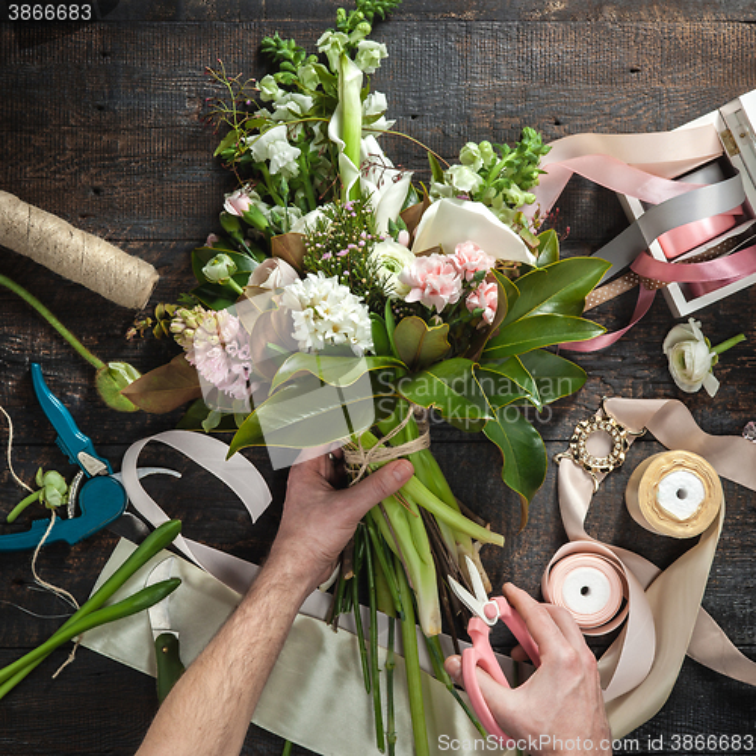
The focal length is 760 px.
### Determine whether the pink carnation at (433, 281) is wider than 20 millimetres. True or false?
true

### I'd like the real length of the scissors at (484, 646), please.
174 millimetres

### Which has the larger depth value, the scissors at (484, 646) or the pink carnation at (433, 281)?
the scissors

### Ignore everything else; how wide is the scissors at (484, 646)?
66 millimetres

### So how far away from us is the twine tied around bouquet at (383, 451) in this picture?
716 millimetres

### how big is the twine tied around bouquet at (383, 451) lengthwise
89 millimetres

